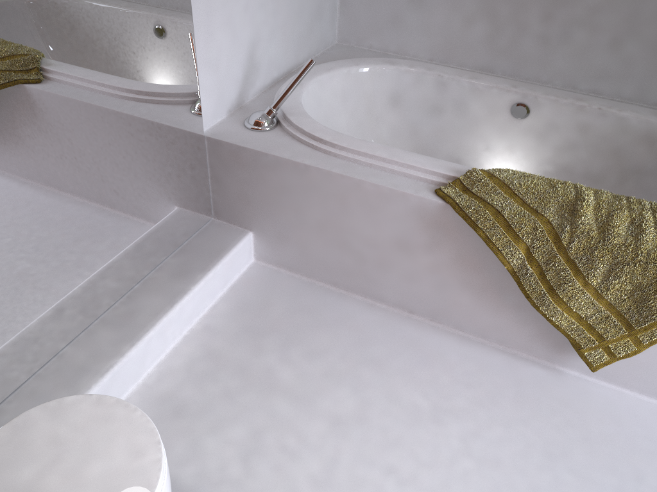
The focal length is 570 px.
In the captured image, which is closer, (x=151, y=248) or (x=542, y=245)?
(x=542, y=245)

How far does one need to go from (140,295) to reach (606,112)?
68.3 inches

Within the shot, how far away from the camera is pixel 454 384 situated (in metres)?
1.65

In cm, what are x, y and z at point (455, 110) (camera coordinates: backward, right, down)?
(-231, 51, -55)

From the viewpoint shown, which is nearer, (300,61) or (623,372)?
(623,372)

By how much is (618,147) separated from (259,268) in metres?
1.39

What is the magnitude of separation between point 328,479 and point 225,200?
976 millimetres

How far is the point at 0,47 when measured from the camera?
3.60 ft

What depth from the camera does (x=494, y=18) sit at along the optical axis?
7.35 ft

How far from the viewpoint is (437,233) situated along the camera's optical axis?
64.6 inches

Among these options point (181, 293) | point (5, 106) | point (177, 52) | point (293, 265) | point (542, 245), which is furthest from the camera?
point (293, 265)

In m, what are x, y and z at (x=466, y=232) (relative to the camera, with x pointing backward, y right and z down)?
(-1.60, 0.39, -0.04)

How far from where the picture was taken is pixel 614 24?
6.82 feet

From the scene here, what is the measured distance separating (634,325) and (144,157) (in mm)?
1389

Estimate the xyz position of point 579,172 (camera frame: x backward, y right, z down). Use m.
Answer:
(-2.21, 0.97, -0.29)

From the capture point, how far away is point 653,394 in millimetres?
1623

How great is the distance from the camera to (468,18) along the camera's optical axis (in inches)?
89.9

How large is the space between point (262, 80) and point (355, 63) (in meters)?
0.43

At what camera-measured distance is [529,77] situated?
231 centimetres

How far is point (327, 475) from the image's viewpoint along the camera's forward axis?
1.40 m

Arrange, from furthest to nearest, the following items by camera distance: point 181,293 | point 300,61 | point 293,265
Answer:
point 300,61, point 293,265, point 181,293

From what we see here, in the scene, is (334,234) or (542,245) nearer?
(542,245)

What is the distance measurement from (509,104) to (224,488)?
66.8 inches
